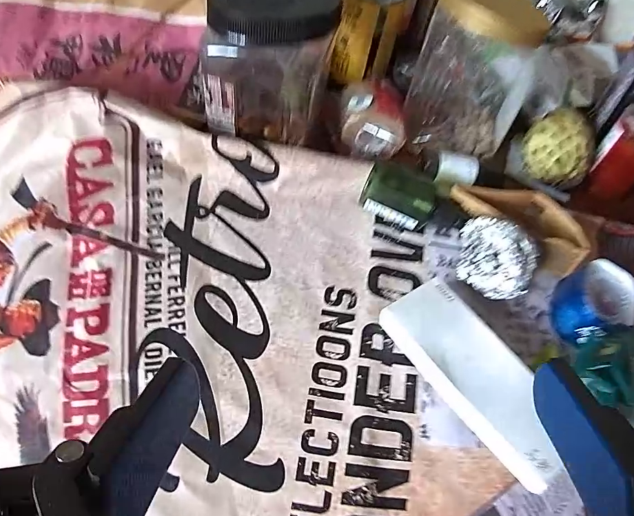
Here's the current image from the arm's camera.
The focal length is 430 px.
Query: Need depth of point (624, 392) from the camera. (Unit: meters)
Result: 0.187 m
Query: Is point (97, 381) further away from the camera than point (346, 179)?
Result: no
Query: does point (364, 445) sit further than 0.5 m away from the lens
Result: no
Query: So how far away from us is point (111, 322) in this picture? (Unit: meters)
Result: 0.265 m
Query: camera to point (535, 53) distance pls
(Unit: meters)
Result: 0.259 m
